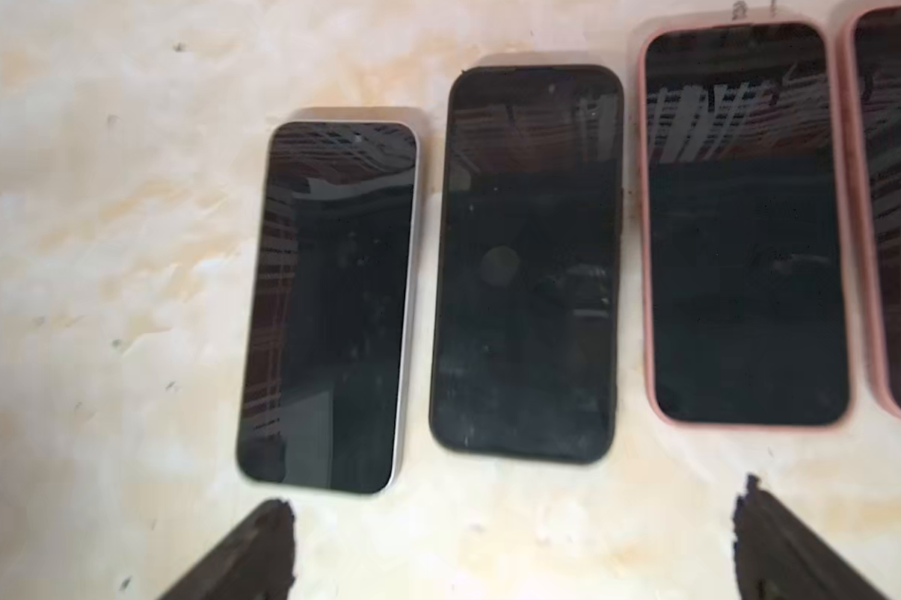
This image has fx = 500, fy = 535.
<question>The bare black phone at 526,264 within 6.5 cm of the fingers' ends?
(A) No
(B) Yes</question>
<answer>(A) No</answer>
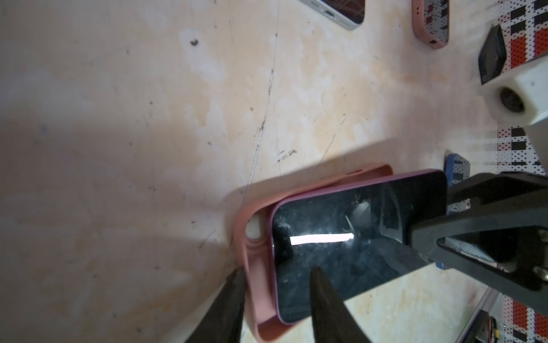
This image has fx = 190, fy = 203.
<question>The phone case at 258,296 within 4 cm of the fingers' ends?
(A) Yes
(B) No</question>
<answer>(A) Yes</answer>
